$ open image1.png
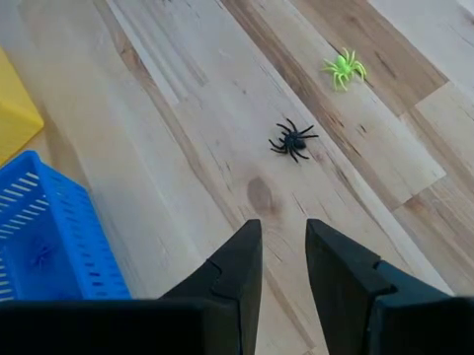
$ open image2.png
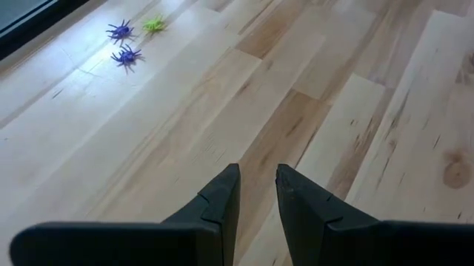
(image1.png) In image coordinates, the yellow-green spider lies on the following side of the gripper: right.
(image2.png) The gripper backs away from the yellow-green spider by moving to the right.
